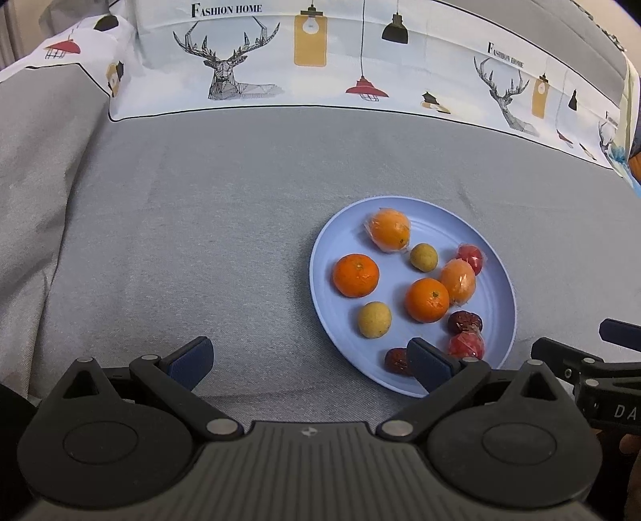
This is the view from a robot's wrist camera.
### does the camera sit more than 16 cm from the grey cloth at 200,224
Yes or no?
yes

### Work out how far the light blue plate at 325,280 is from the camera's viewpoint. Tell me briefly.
Somewhere near 24.8 cm.

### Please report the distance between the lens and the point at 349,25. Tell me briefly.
About 41.8 cm.

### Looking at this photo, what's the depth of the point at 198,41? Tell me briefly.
Depth: 39.2 cm.

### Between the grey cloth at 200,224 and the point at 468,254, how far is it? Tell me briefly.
Roughly 26.1 cm in a straight line.

